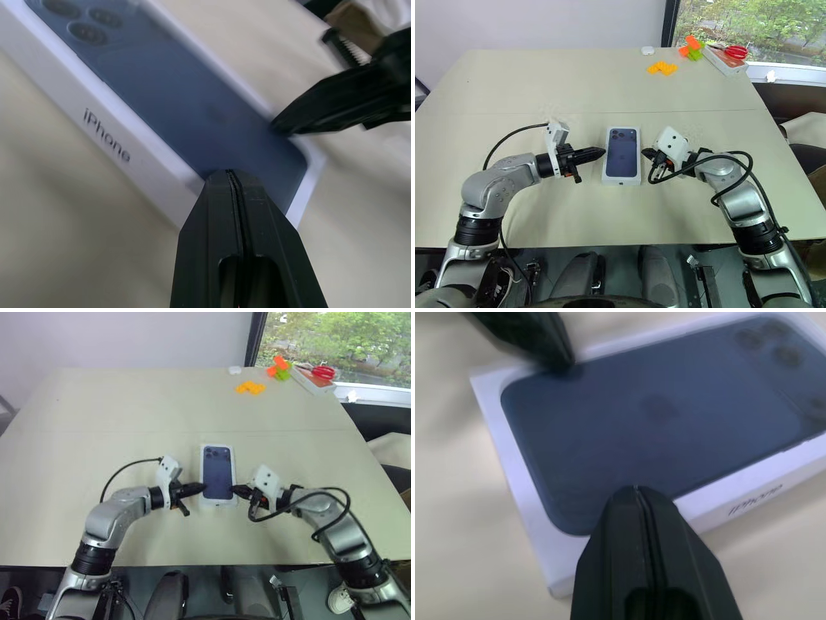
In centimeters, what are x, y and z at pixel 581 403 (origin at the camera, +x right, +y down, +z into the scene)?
(-1.5, -2.5, 12.1)

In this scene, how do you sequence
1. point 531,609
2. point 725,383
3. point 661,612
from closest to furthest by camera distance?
point 661,612, point 531,609, point 725,383

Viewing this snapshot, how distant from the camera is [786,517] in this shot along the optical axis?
0.442 ft

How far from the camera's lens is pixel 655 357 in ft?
0.460

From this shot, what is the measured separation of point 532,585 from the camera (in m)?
0.105

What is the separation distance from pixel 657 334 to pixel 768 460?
0.260ft

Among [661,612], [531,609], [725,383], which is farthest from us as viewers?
[725,383]

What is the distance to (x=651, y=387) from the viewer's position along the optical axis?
5.10 inches

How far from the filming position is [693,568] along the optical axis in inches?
2.45

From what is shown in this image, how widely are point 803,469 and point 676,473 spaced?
0.170 feet

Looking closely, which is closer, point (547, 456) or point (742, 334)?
point (547, 456)

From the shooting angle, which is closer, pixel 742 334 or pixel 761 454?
pixel 761 454

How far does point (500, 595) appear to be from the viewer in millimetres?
103

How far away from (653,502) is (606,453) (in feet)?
0.118

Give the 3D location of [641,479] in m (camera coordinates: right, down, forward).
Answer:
(0.007, 0.005, 0.106)

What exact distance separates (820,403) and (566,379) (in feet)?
0.357

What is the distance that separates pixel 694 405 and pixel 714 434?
1.5 cm

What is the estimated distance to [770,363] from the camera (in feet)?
0.476

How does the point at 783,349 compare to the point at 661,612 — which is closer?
the point at 661,612

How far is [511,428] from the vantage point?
0.112 metres

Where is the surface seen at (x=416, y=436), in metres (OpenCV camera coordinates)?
(-0.093, -0.013, 0.135)

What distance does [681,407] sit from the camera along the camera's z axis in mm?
125
